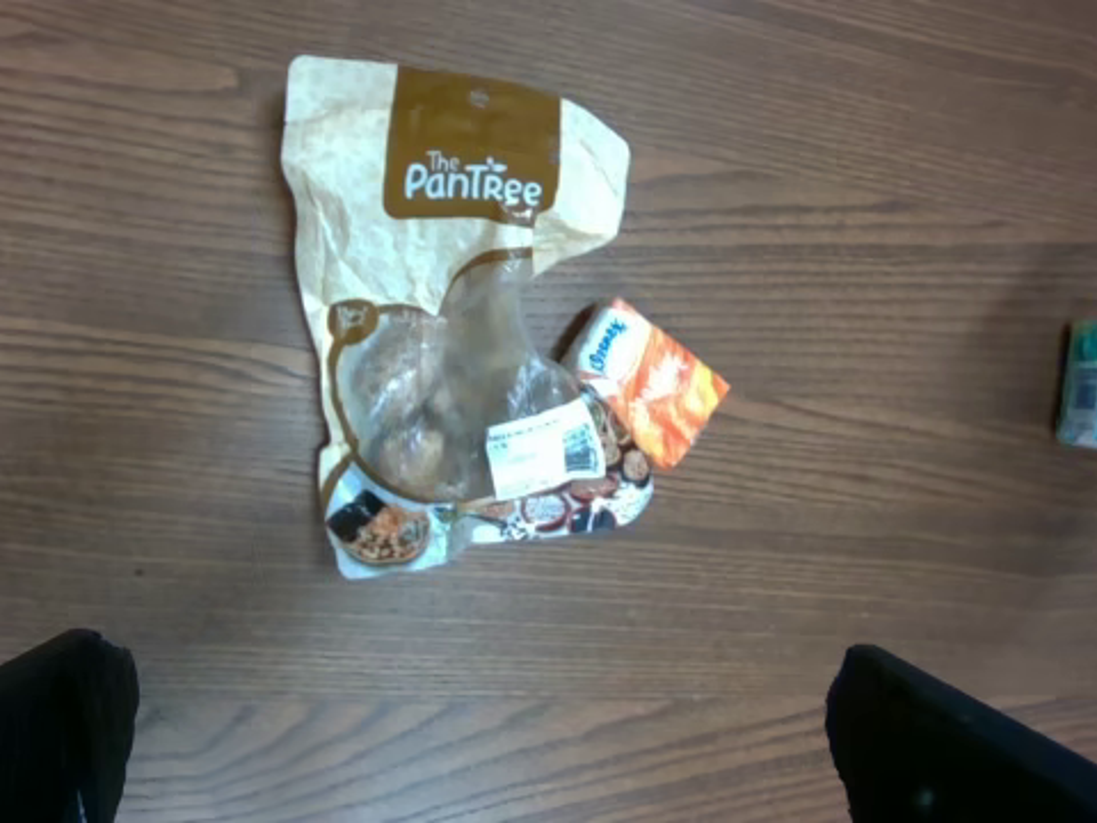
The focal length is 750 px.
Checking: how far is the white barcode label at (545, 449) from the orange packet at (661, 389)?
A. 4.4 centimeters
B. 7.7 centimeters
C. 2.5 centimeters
B.
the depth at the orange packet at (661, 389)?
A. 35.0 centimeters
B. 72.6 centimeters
A.
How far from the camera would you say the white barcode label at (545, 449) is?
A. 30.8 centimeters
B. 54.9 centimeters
A.
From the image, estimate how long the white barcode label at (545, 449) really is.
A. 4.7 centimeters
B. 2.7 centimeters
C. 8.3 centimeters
A.
